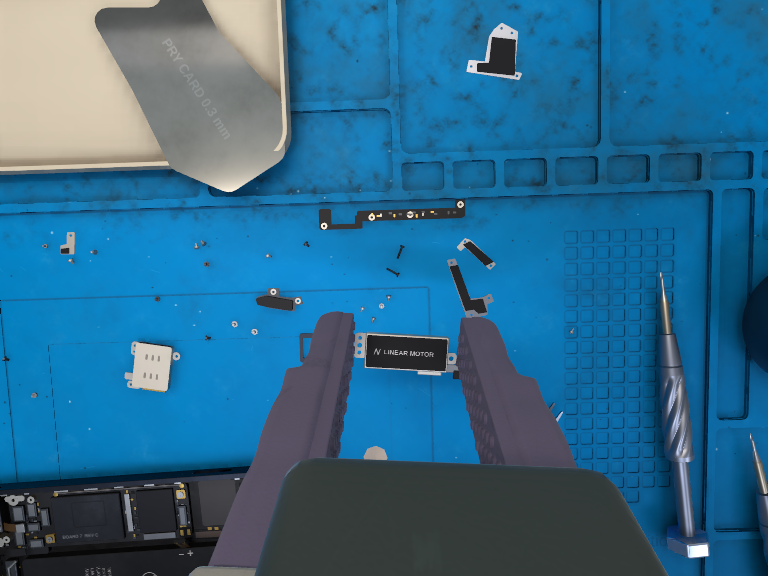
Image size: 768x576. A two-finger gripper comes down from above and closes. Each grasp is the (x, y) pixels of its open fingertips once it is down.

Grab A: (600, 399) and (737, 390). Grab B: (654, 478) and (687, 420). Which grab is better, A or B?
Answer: A

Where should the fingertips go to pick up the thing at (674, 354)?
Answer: [[631, 413], [708, 408]]

